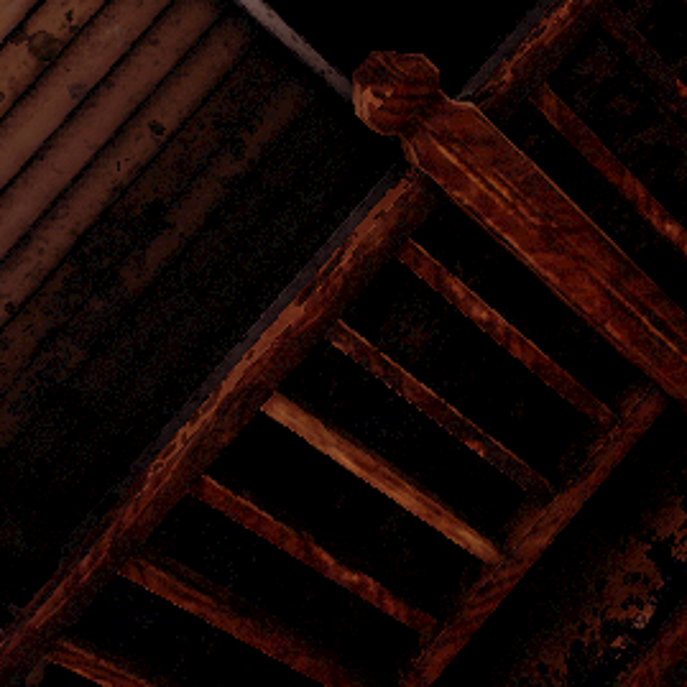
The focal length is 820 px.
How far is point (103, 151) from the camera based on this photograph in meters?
4.38

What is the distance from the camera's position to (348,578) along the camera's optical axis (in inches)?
69.2

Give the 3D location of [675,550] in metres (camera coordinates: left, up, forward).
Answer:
(-0.71, -0.43, 1.70)

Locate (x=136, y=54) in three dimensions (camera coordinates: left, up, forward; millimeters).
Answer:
(1021, 1485, 4240)

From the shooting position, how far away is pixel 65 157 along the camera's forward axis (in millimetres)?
4357

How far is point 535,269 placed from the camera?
61.6 inches

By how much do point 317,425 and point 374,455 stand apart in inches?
6.0

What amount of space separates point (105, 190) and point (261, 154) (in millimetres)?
809

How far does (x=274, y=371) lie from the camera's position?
1565 mm

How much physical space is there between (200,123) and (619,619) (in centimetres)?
345

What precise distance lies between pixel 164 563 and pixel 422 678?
2.00 ft

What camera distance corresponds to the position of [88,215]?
447cm

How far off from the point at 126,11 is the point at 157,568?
10.9ft

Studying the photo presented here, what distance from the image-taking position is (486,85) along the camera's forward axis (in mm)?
1501

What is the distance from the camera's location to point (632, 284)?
1.60 m

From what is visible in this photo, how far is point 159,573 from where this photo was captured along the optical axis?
1.69 metres

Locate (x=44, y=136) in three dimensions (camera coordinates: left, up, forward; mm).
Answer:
(1456, 1061, 4301)
